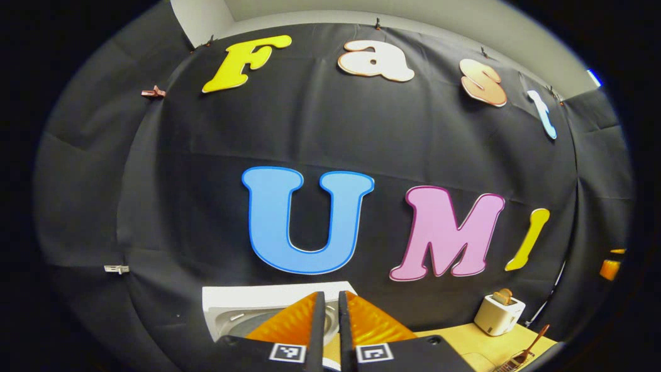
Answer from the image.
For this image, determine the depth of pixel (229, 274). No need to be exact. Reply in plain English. The distance between the lens and pixel (229, 274) is 510 mm.
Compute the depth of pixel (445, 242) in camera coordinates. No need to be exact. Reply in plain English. Relative to the camera, pixel (445, 242) sits at a depth of 479 mm.
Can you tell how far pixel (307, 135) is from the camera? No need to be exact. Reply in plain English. Pixel (307, 135) appears at a camera distance of 516 mm.
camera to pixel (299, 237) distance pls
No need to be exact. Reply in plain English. From where the picture was taken, pixel (299, 237) is about 500 mm away.
